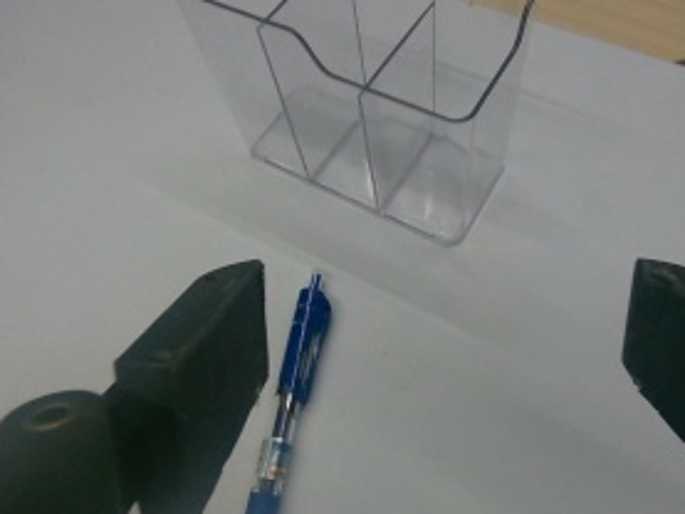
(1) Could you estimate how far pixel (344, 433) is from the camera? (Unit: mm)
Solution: 218 millimeters.
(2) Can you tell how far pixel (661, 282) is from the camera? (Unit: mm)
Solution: 83 millimeters.
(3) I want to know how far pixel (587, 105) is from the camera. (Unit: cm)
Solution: 28.1 centimeters.
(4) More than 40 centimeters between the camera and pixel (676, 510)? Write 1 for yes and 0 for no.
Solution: 0
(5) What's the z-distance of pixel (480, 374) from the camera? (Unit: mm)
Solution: 221 millimeters.
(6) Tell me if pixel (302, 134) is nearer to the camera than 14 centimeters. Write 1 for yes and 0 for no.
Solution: 0
